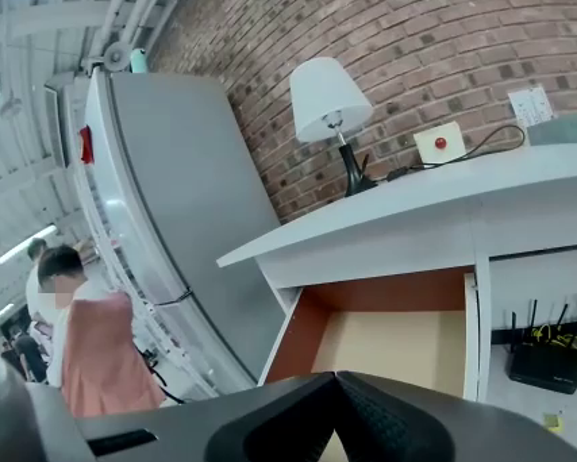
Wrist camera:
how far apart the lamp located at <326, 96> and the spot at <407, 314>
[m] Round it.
My estimate is 0.48 m.

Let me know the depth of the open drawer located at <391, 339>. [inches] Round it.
10 in.

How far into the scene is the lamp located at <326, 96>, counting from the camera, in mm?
Depth: 432 mm.

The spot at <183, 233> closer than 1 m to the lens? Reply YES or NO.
YES

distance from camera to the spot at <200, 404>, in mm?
The camera is 64 mm from the spot at <200, 404>.

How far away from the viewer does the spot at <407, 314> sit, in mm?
About 274 mm.

